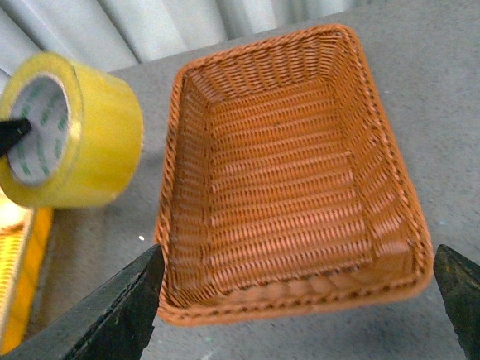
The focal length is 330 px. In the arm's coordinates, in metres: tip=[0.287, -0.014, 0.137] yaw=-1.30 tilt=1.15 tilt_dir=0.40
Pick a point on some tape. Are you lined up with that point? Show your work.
Tape: at (92, 142)
Going straight down, the gripper lands at: (346, 354)
Offset right in the image ≈ -0.137 m
Offset up in the image ≈ 0.104 m
Image right, in the arm's axes = (cos(yaw), sin(yaw)) = (cos(-1.30), sin(-1.30)) = (0.267, -0.964)
Image up, in the arm's axes = (-sin(yaw), cos(yaw)) = (0.964, 0.267)
Move = offset right * image right + offset up * image up = -0.137 * (0.267, -0.964) + 0.104 * (0.964, 0.267) = (0.064, 0.160) m
New position = tip + move = (0.287, -0.014) + (0.064, 0.160) = (0.351, 0.146) m
Length of the move = sqrt(0.064^2 + 0.160^2) = 0.172 m
Lined up (within 0.02 m)? 0.172 >= 0.02, so no
